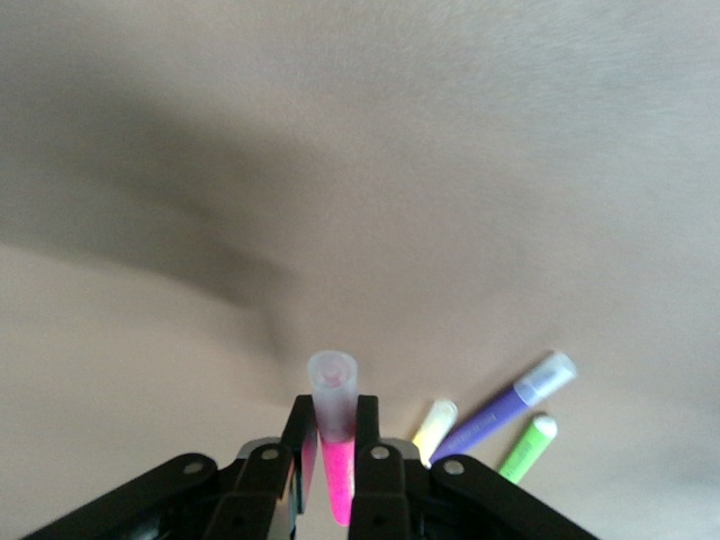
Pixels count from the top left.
Tell me the distance between the camera and pixel x=426, y=453.
Approximately 29.3 centimeters.
When you look at this picture and think about how far things are from the camera, which would you say is nearer, pixel x=361, y=124 or pixel x=20, y=375?
Pixel x=361, y=124.
I want to know how far pixel x=134, y=78 is from the camera.
Approximately 13.0 centimeters.
Find the distance between pixel x=533, y=394 and the camera.
Approximately 25.8 centimeters.
Q: distance between pixel x=361, y=124 and pixel x=365, y=407?
Approximately 9.6 centimeters.
Depth estimate for pixel x=171, y=224, please.
Approximately 16.5 centimeters.
Depth estimate for pixel x=365, y=407, please.
Approximately 14.9 centimeters.
Please give distance of pixel x=134, y=78 from pixel x=426, y=453.
Approximately 26.7 centimeters.
